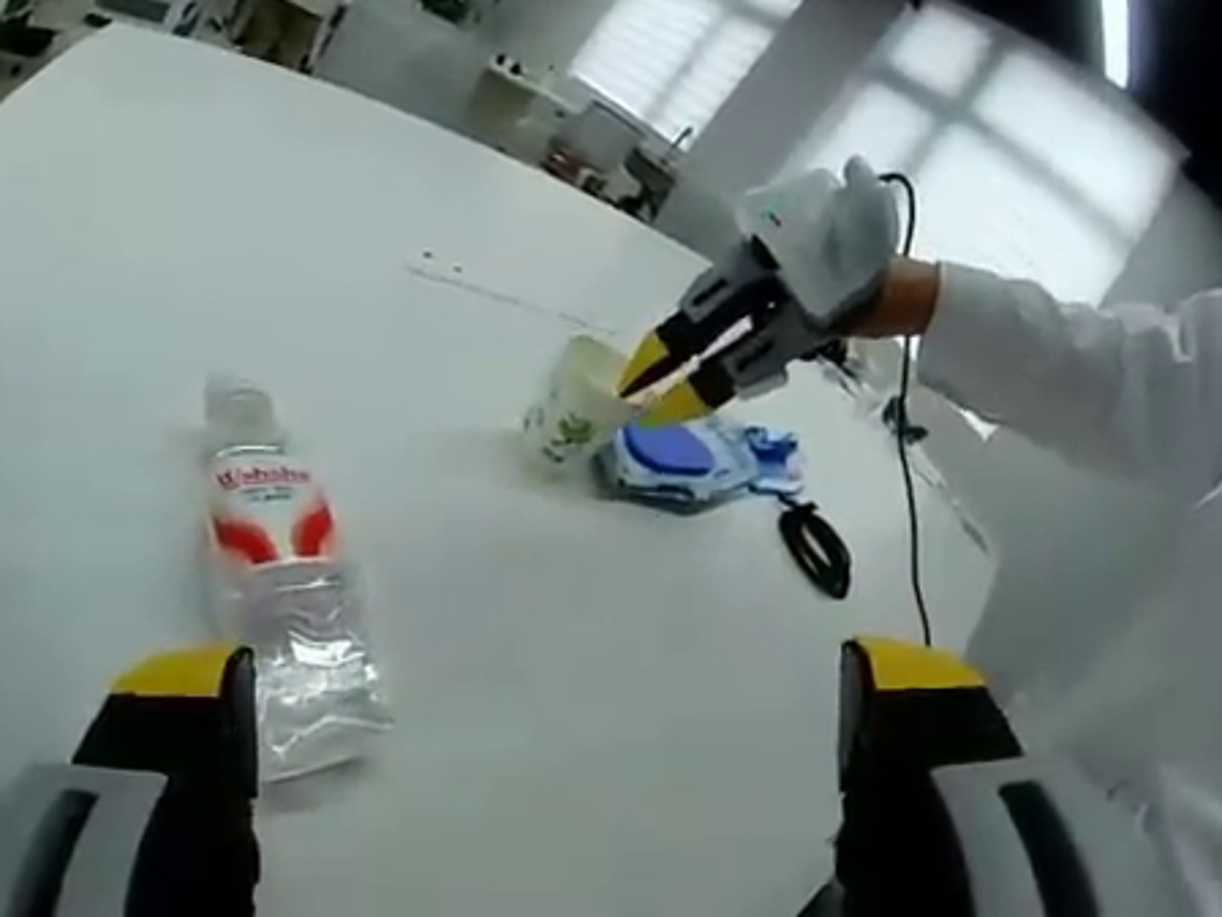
[request] Suppose the lens is sharp at the distance of the bottle seen at (287, 597). Is the white paper cup seen at (575, 417) blurry from being in front of the focus or behind the focus?
[reply] behind the focus
[request] If I stand where the camera is, which way do I move my hand to go from the bottle seen at (287, 597) to the white paper cup seen at (575, 417), right or left?
[reply] right
[request] If this photo were rotated 90 degrees counterclockwise, would the bottle seen at (287, 597) end up below or above the white paper cup seen at (575, 417)?
[reply] below
